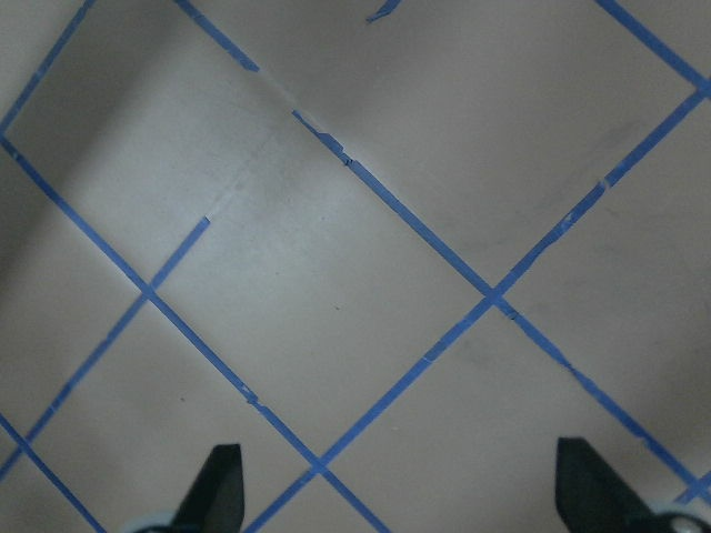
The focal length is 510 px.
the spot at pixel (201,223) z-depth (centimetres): 51.3
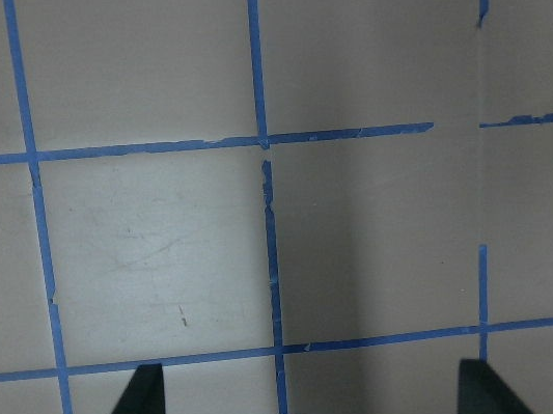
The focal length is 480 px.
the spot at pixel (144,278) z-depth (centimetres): 52.7
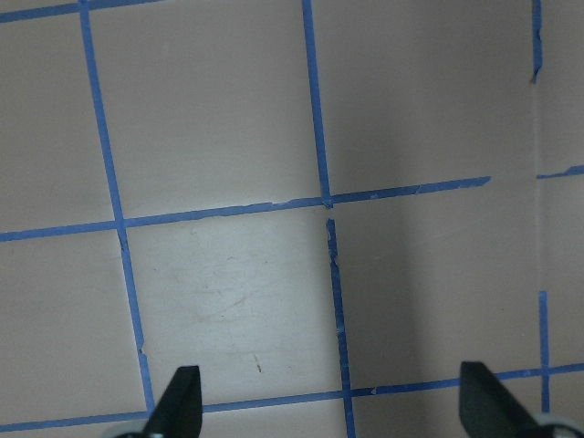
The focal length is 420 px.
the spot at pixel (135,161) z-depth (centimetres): 47.7
